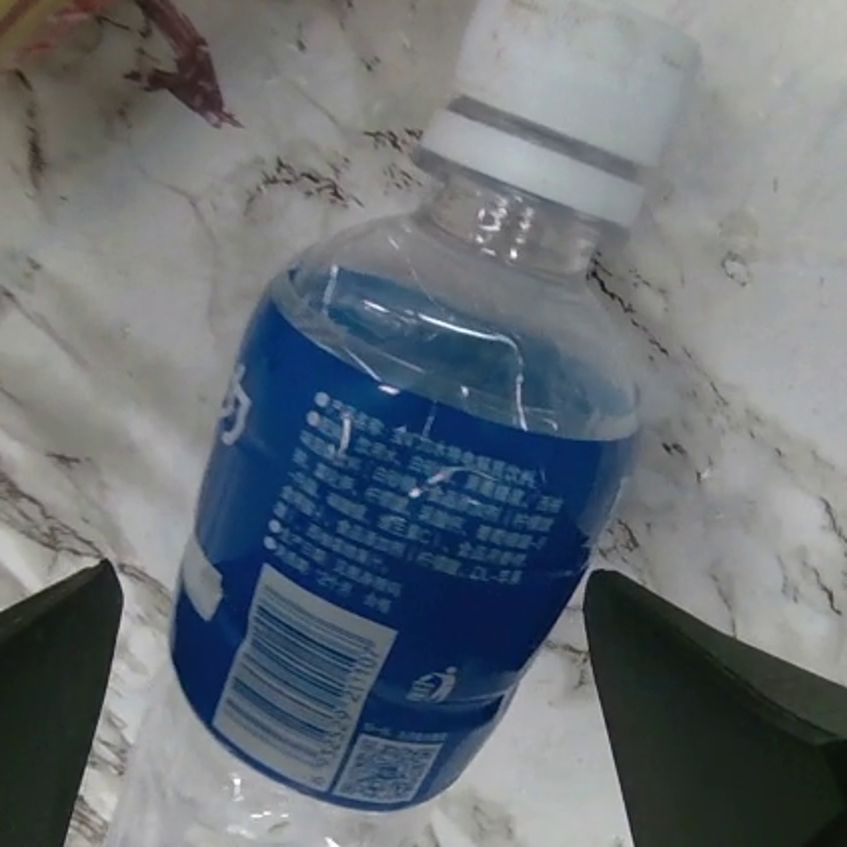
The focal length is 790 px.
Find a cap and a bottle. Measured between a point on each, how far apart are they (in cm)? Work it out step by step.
Cap: at (569, 85), depth ≈ 11.3 cm
Bottle: at (427, 431), depth ≈ 9.8 cm
Offset in the image plane ≈ 5.6 cm
Depth offset = 11.3 - 9.8 = 1.5 cm
Straight-line distance = sqrt(offset in the image plane^2 + depth offset^2) = sqrt(5.6^2 + 1.5^2) = 5.8 cm
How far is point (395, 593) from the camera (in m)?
0.105
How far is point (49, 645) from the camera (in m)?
0.119
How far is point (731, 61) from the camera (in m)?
0.120
